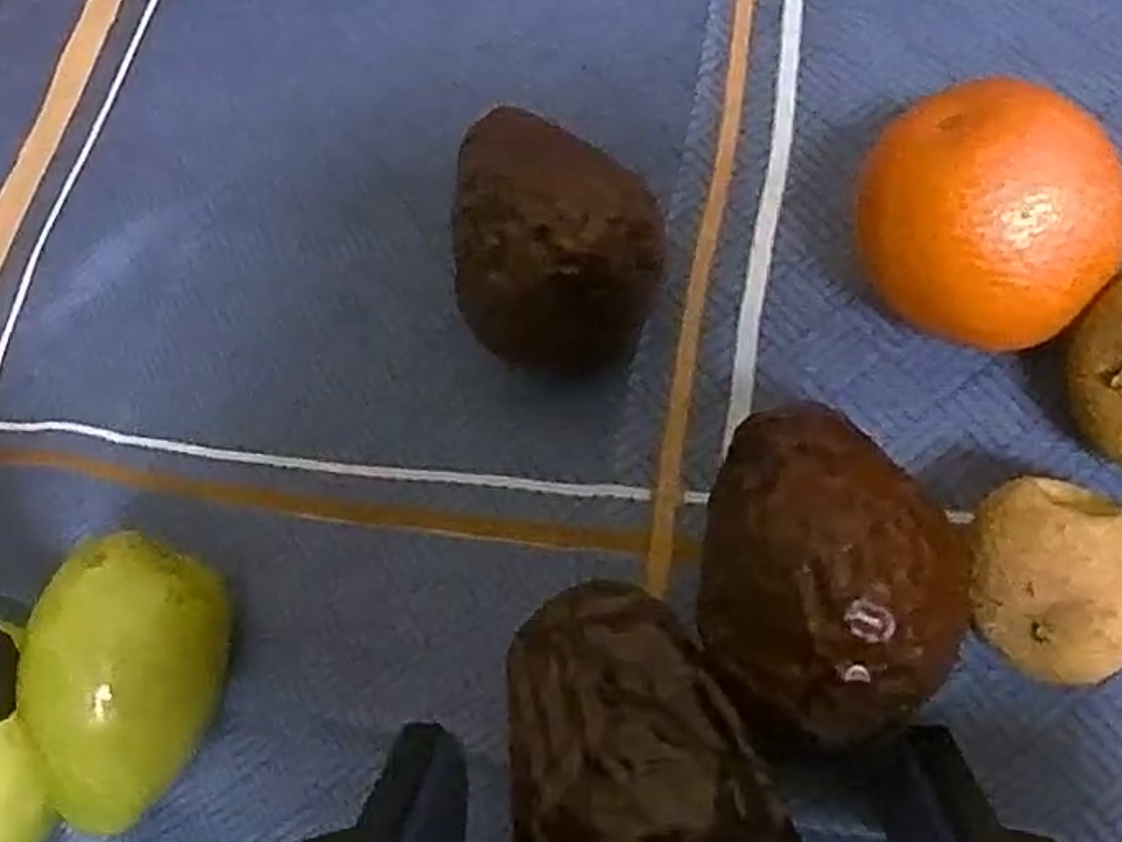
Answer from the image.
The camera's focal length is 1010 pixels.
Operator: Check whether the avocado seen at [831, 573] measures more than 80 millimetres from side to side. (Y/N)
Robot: N.
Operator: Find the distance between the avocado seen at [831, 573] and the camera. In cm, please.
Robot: 11.1 centimetres.
